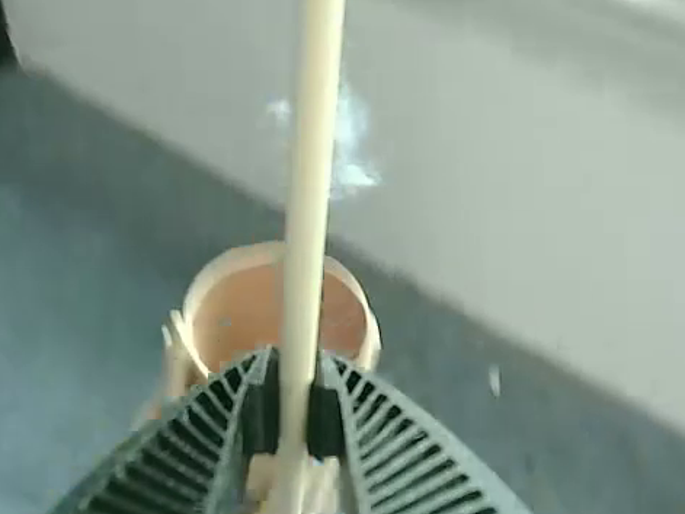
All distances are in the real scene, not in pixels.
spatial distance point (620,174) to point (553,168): 3.9 centimeters
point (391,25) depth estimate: 40.6 centimeters
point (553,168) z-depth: 40.6 centimeters
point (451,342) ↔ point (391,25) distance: 23.3 centimeters
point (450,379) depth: 47.3 centimeters
